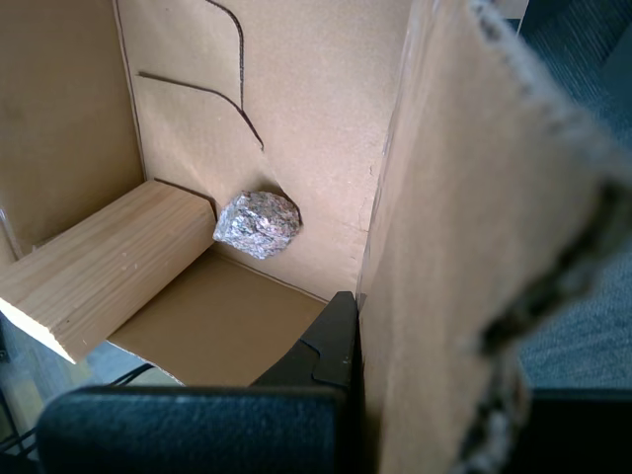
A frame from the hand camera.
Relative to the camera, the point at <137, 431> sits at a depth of 32 mm.
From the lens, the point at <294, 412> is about 32 mm away.
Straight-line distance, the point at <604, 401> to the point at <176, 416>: 38 mm.
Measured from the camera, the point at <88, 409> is 31 mm away.
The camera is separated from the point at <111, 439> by 33 mm.
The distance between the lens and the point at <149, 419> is 32 mm.
